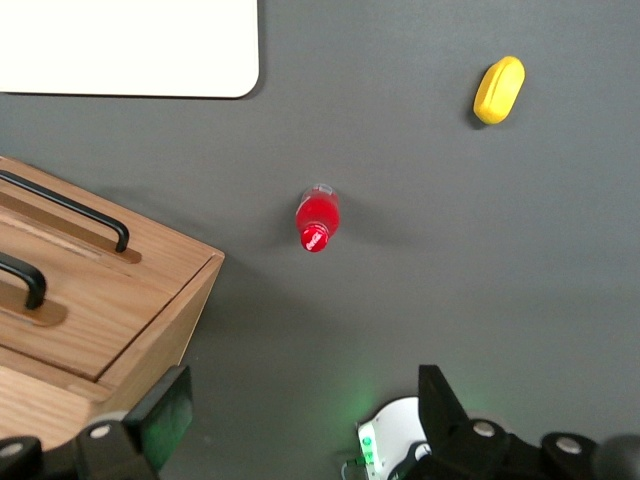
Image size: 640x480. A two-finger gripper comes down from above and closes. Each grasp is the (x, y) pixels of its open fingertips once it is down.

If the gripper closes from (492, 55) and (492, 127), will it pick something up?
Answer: Yes

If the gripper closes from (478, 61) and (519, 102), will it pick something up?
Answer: Yes

